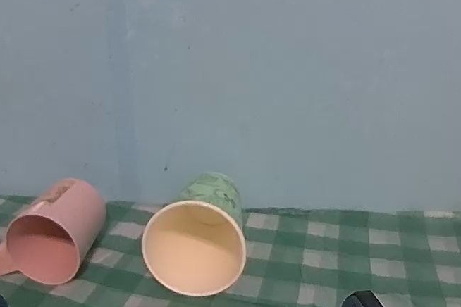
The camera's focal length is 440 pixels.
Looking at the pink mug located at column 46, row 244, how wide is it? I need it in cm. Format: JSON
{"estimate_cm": 7.3}

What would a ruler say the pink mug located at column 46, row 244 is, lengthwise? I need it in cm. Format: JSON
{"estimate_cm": 10.9}

